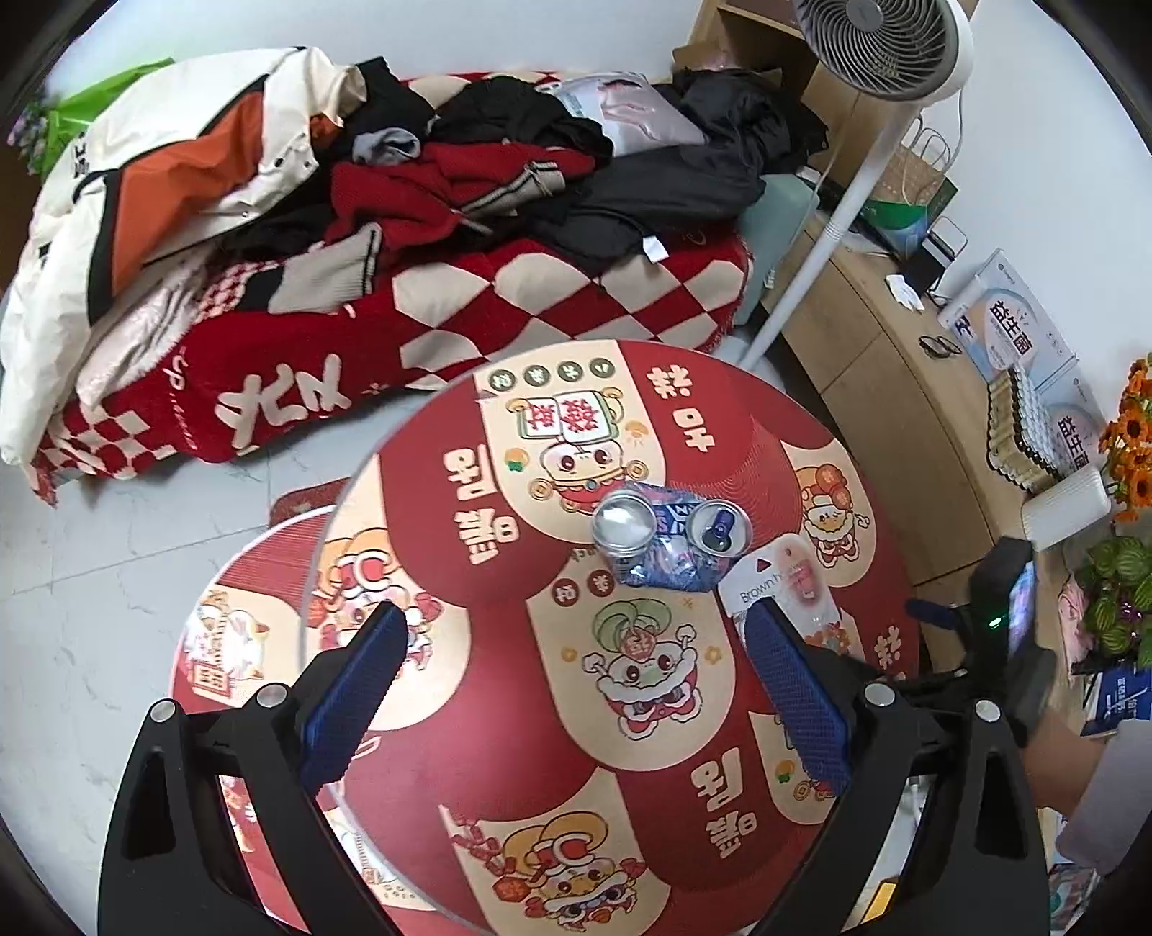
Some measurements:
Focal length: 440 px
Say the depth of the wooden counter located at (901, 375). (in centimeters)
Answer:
60.4 cm
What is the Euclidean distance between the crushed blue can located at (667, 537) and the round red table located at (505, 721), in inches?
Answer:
7.3 in
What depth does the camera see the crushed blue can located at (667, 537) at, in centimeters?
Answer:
34.3 cm
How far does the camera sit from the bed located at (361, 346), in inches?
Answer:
23.9 in
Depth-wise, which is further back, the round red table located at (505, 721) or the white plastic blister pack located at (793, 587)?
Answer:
The white plastic blister pack
